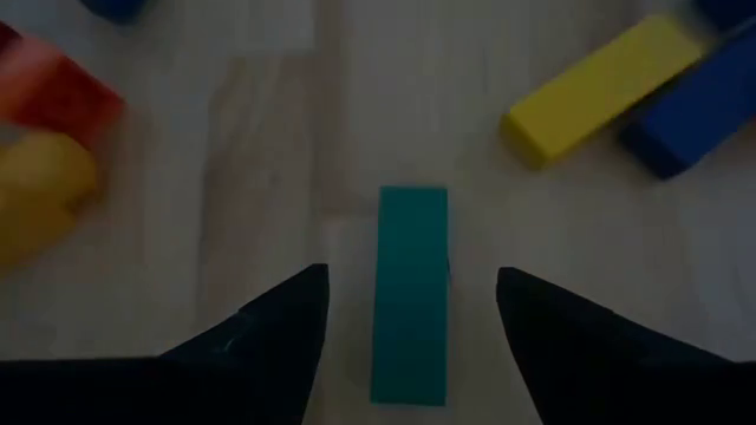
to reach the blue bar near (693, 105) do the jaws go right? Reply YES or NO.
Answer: YES
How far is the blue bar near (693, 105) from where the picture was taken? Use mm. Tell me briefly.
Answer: 138 millimeters from the camera.
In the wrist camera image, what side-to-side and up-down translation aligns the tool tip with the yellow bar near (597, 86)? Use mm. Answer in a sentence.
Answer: I'd say 70 millimeters to the right and 51 millimeters up.
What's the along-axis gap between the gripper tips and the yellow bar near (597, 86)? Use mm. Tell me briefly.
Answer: Around 54 millimeters to go.
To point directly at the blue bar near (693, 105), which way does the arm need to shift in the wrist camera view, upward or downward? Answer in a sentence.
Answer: It has to go up to point at the blue bar near (693, 105).
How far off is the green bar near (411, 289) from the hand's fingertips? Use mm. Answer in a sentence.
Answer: That's about 15 millimeters.
